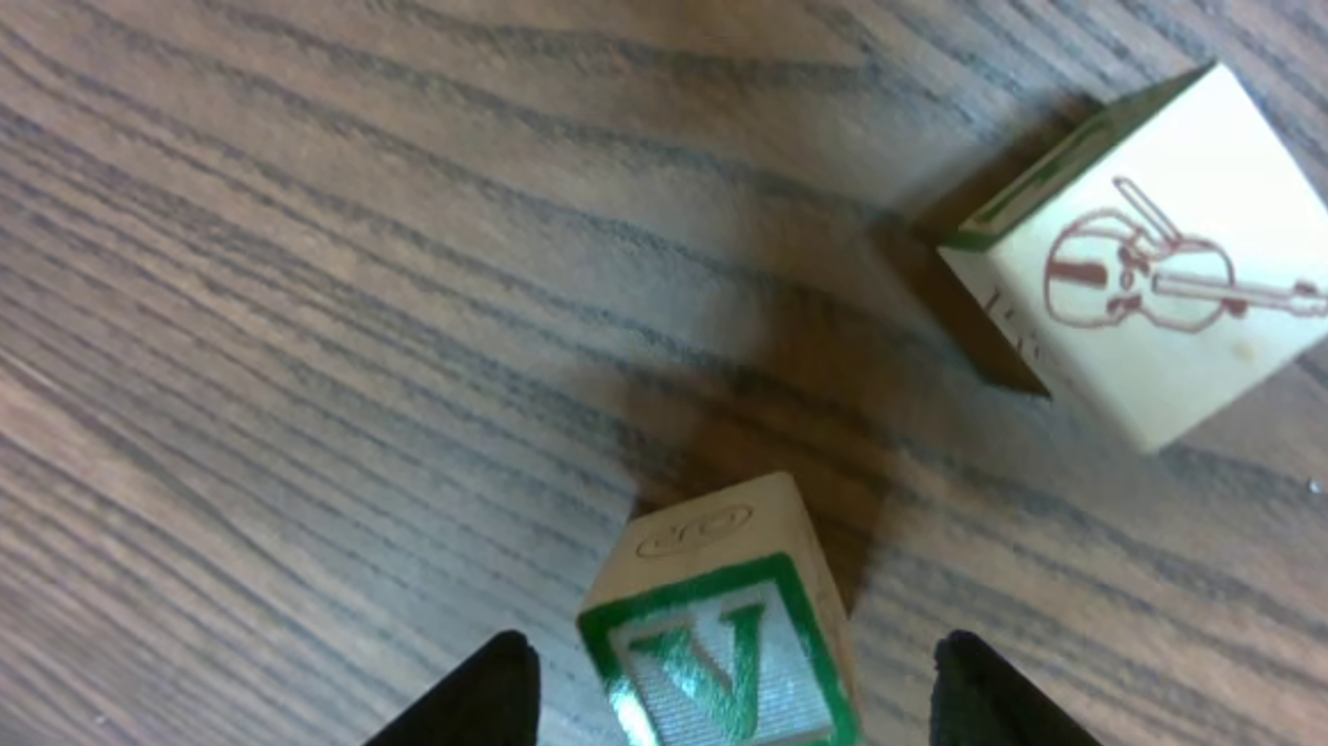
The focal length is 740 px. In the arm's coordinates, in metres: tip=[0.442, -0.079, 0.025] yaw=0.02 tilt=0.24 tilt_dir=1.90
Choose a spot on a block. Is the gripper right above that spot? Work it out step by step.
Block: pixel (713, 623)
Where the gripper would land: (716, 673)
Gap right in the image ≈ 0.000 m
Gap up in the image ≈ 0.008 m
Image right, in the arm's axes = (cos(yaw), sin(yaw)) = (cos(0.02), sin(0.02)) = (1.000, 0.020)
Image up, in the arm's axes = (-sin(yaw), cos(yaw)) = (-0.020, 1.000)
Move = gap right × image right + gap up × image up = 0.000 × (1.000, 0.020) + 0.008 × (-0.020, 1.000) = (0.000, 0.008) m
Goal = tip + move = (0.442, -0.079) + (0.000, 0.008) = (0.442, -0.071) m
Distance to move = √(0.000² + 0.008²) = 0.008 m
Lined up (within 0.02 m)? 0.008 < 0.02, so yes
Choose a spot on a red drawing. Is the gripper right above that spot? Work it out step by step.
Red drawing: pixel (1128, 265)
Where the gripper would land: (716, 673)
Gap right in the image ≈ 0.044 m
Gap up in the image ≈ 0.052 m
Image right, in the arm's axes = (cos(yaw), sin(yaw)) = (cos(0.02), sin(0.02)) = (1.000, 0.020)
Image up, in the arm's axes = (-sin(yaw), cos(yaw)) = (-0.020, 1.000)
Move = gap right × image right + gap up × image up = 0.044 × (1.000, 0.020) + 0.052 × (-0.020, 1.000) = (0.043, 0.053) m
Goal = tip + move = (0.442, -0.079) + (0.043, 0.053) = (0.485, -0.026) m
Distance to move = √(0.043² + 0.053²) = 0.068 m
Lined up (within 0.02 m)? 0.068 ≥ 0.02, so no
